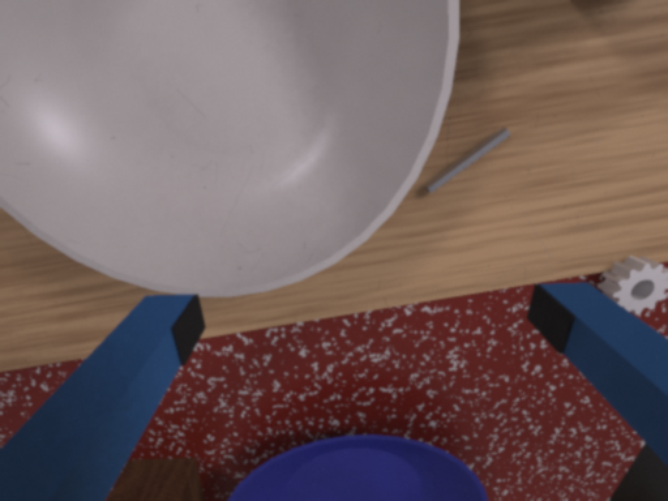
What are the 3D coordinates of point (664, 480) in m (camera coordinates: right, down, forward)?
(1.716, 1.195, 1.730)

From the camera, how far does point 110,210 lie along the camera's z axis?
5.02 inches

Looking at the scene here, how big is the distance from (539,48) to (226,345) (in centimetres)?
20.0

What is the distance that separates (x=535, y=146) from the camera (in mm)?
148

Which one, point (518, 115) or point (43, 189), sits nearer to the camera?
point (43, 189)

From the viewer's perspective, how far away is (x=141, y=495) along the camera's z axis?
0.19 meters

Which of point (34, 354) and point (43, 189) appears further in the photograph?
point (34, 354)

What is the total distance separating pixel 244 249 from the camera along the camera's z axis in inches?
5.29

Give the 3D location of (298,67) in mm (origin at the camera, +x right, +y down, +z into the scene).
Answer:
(-14, -71, 129)

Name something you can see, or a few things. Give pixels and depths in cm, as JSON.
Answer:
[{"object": "gear", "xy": [629, 277], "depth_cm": 16.3}, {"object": "bowl", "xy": [217, 131], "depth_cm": 13.6}]

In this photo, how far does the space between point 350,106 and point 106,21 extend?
9.3 cm

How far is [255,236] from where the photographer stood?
0.14m

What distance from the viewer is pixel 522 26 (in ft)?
0.43

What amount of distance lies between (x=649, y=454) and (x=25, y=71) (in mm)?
2504

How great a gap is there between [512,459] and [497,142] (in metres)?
0.21

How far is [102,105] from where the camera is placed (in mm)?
128

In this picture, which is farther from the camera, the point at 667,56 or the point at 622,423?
the point at 622,423

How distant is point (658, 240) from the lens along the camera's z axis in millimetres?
167
